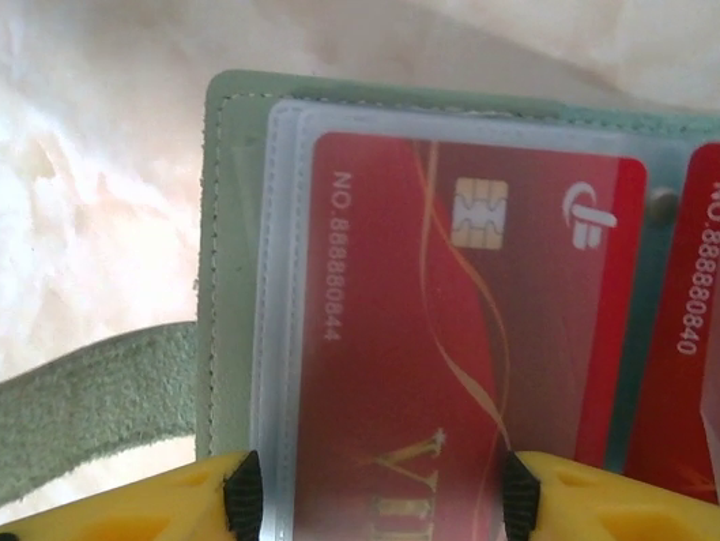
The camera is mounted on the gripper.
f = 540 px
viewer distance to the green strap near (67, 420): 156 mm
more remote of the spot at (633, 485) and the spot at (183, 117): The spot at (183, 117)
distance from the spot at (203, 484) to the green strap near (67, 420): 101 mm
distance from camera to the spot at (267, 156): 87 mm
